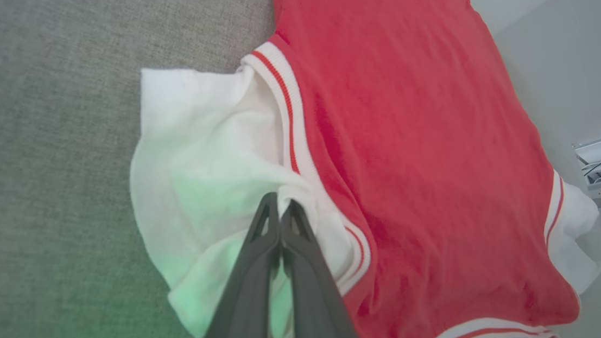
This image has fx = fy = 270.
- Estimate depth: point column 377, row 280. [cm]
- 13.6 cm
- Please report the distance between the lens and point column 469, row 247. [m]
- 0.187 m
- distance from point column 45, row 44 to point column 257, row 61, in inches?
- 3.2 in
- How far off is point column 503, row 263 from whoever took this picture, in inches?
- 8.1 in
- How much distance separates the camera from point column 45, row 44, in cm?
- 8.9 cm
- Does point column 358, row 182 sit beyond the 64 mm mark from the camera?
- Yes
